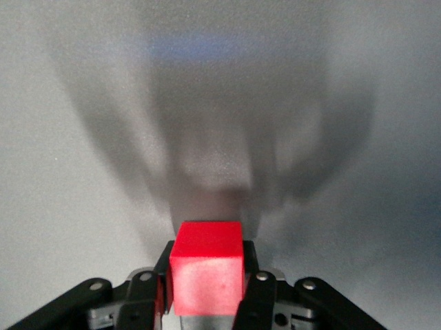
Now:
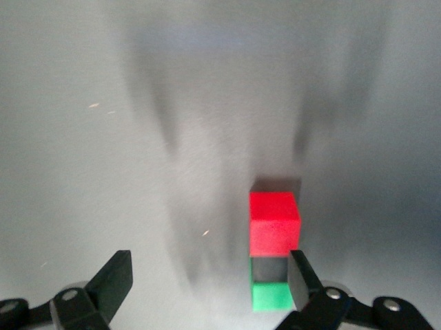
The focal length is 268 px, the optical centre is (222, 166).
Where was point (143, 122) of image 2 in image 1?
[14, 128]
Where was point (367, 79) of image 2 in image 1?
[333, 41]
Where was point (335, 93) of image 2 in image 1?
[289, 66]
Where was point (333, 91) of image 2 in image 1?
[285, 62]
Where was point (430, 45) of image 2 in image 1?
out of view
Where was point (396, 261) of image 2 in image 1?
[392, 284]
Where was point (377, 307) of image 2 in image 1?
on the gripper
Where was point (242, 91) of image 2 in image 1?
[149, 71]
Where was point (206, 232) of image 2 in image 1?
hidden
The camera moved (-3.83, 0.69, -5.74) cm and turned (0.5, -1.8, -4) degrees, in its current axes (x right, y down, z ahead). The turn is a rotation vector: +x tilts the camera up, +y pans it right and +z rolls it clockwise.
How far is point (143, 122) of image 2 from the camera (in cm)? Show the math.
Same point in image 1: (14, 128)
Lens distortion: small
With the camera's turn undone = (14, 128) rotated by (-0.5, 1.8, 4) degrees = (30, 117)
Parallax in x = 30 − 143 = -113 px
Pixels from centre = 30 − 222 = -192 px
Depth = (focal length × move right − pixels from centre × move ahead) / parallax = (268 × (-3.83) − (-192) × (-5.74)) / (-113) = (-1026.44 − 1102.08) / (-113) = -2128.52 / (-113) = 18.8 cm
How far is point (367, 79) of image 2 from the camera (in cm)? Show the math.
Same point in image 1: (333, 41)
Lens distortion: small
With the camera's turn undone = (333, 41) rotated by (-0.5, 1.8, 4) degrees = (351, 50)
Parallax in y = 50 − 79 = -29 px
Pixels from centre = 50 − 166 = -116 px
Depth = (focal length × move down − pixels from centre × move ahead) / parallax = (268 × 0.69 − (-116) × (-5.74)) / (-29) = (184.92 − 665.84) / (-29) = -480.92 / (-29) = 16.6 cm
